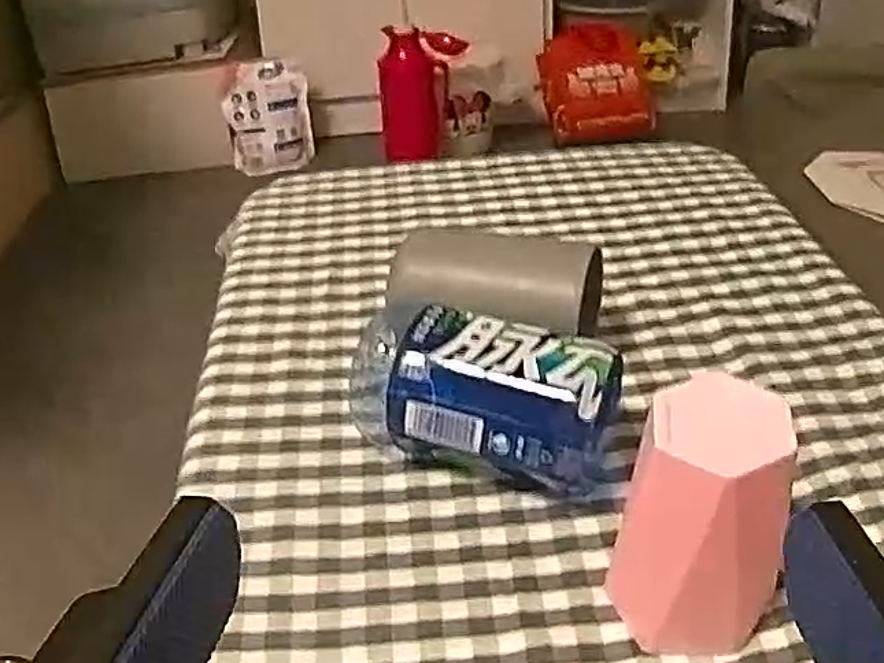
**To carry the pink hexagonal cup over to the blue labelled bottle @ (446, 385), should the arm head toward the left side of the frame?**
yes

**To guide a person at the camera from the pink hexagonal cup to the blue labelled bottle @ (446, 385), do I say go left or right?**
left

